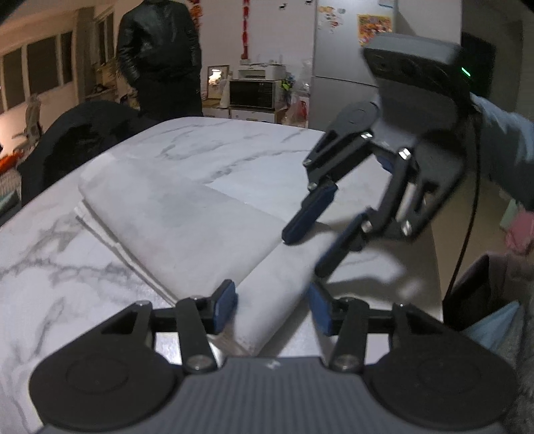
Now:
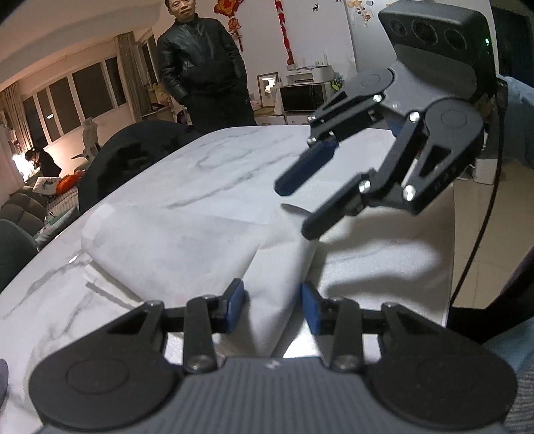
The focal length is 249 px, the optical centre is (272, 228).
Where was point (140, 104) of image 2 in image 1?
[85, 84]
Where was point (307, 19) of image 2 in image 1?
[272, 16]
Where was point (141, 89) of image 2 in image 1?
[88, 69]
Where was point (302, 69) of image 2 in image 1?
[255, 65]
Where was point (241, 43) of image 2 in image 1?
[199, 31]
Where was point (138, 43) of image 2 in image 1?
[96, 20]
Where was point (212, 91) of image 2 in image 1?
[165, 77]
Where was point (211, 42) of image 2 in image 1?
[174, 26]
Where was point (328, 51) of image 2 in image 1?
[284, 51]
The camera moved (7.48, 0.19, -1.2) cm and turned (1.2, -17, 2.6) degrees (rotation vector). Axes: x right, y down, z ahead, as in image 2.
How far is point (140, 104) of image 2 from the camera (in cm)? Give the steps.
Match in image 1: (85, 84)
Lens distortion: too large to triangulate
Depth: about 376.0 cm
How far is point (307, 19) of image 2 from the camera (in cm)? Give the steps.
Match in image 1: (272, 16)
Lens distortion: too large to triangulate
Depth: about 170.1 cm
